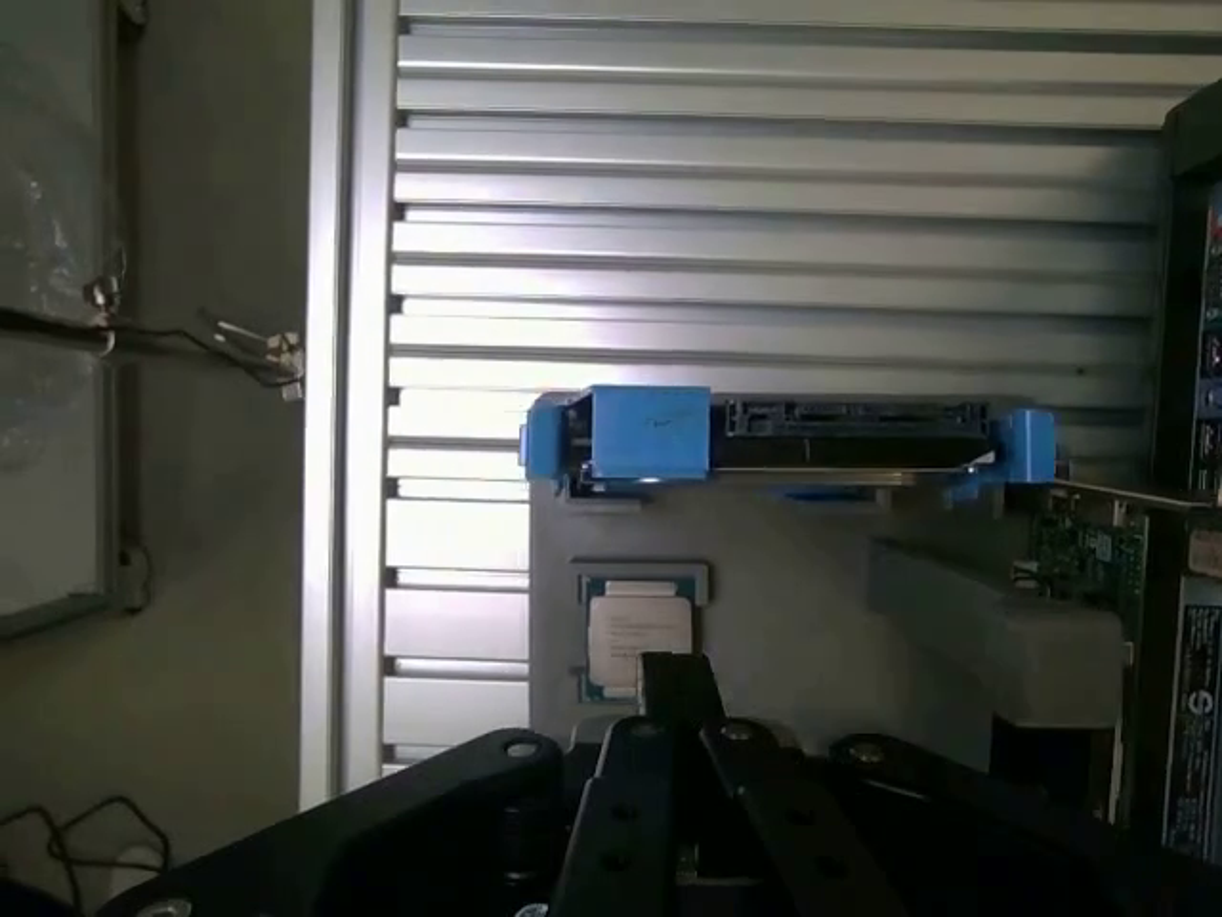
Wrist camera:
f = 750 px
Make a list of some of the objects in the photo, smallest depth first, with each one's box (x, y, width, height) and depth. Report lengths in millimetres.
1. blue bracket: [947, 409, 109, 93]; 161 mm
2. blue bracket: [519, 395, 48, 86]; 161 mm
3. blue bracket: [588, 386, 124, 95]; 166 mm
4. green circuit board: [1029, 491, 119, 141]; 262 mm

